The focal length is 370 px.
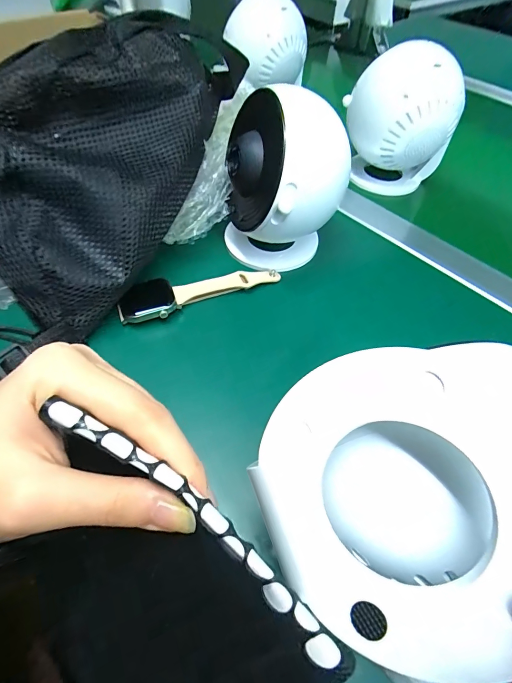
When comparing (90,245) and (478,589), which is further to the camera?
(90,245)

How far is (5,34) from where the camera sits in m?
0.43

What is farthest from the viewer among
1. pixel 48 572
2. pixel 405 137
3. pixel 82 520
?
pixel 405 137

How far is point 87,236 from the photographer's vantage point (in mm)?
242

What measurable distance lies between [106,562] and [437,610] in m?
0.27

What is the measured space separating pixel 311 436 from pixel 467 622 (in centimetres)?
5.9

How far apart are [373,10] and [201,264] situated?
2.305ft

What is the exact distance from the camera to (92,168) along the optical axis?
0.23 m

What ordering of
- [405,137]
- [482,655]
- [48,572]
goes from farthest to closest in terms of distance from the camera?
[405,137]
[48,572]
[482,655]

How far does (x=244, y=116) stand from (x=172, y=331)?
173 mm

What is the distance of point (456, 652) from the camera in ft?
0.30

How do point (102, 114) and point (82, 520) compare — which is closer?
point (82, 520)

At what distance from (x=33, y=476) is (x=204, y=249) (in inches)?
9.19

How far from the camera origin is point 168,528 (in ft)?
0.39

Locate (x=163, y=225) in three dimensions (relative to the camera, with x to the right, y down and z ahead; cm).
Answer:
(-6.9, -8.6, 27.2)

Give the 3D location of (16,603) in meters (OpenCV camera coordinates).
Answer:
(-0.171, 0.187, 0.261)

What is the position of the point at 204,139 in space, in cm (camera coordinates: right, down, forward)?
(-4.2, -16.8, 30.3)

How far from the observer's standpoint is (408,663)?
0.10 meters

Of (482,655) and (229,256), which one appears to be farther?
(229,256)

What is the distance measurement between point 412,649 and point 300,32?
0.59m

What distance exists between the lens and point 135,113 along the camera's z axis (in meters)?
0.26

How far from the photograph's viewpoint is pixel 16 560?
26.6cm

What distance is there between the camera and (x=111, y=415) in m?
0.12
